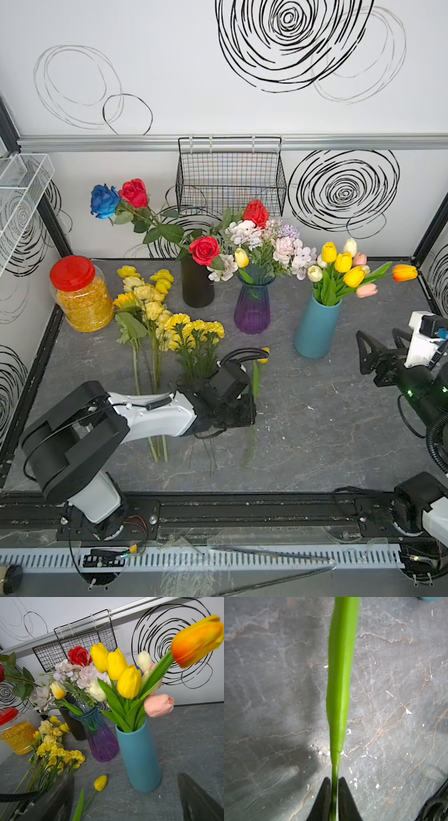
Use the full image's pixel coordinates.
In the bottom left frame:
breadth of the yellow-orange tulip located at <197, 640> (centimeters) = 2.9
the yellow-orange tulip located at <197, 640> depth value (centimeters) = 10.8
